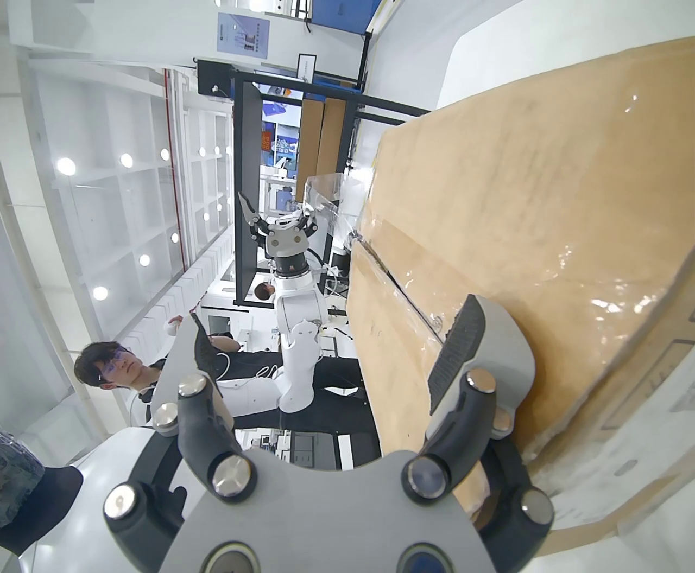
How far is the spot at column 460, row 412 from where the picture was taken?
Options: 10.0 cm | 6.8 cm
6.8 cm
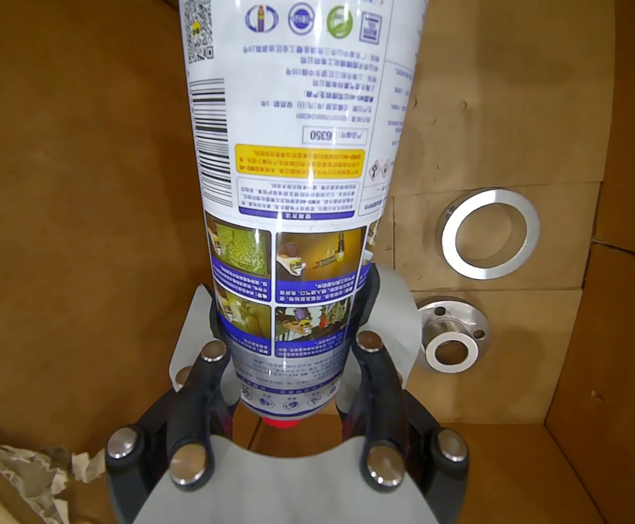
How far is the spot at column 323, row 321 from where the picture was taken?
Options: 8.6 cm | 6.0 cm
8.6 cm
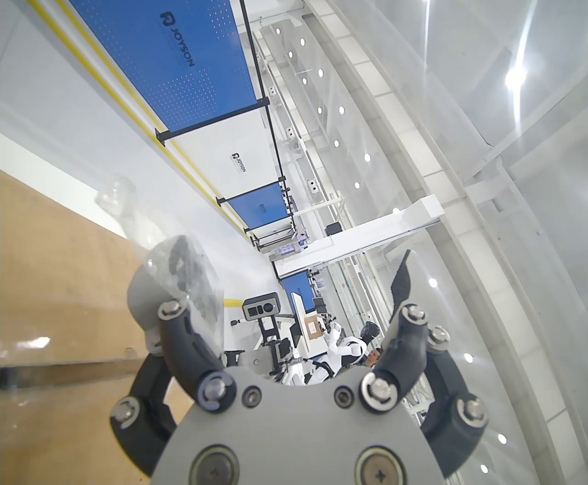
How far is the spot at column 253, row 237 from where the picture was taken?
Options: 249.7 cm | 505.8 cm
505.8 cm
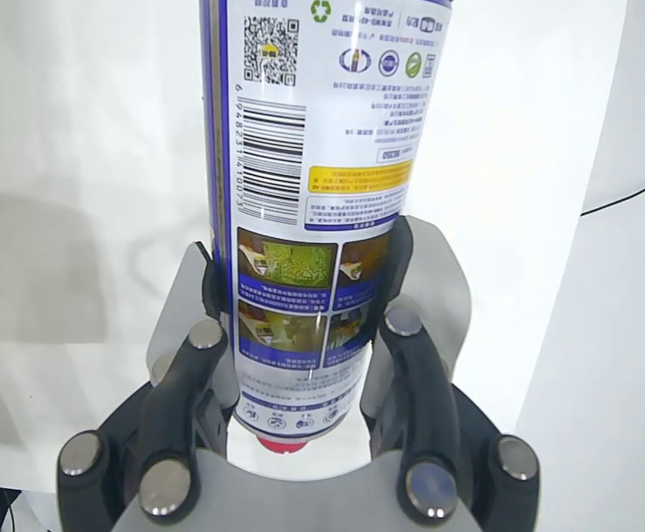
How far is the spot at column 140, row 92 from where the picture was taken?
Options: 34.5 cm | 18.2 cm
18.2 cm
